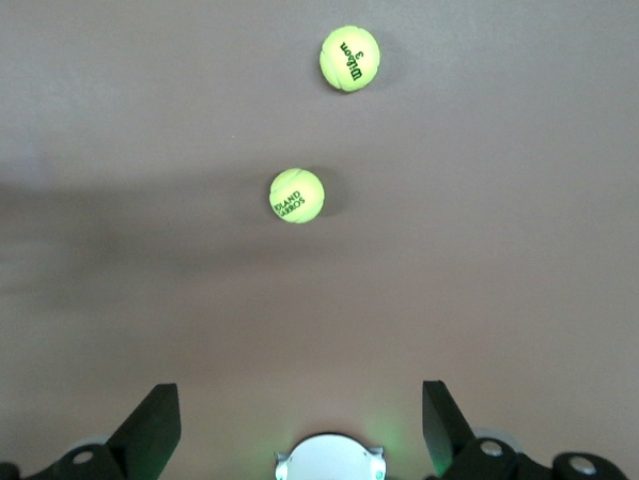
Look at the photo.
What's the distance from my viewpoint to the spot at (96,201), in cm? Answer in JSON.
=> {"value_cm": 56.9}
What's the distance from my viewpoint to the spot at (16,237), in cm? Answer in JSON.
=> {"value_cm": 59.0}
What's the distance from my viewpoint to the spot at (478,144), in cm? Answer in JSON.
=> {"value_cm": 52.8}
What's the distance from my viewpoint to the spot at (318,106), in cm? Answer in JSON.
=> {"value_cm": 52.0}
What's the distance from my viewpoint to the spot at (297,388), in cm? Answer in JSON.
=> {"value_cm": 65.9}
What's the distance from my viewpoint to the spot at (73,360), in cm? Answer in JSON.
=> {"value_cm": 65.6}
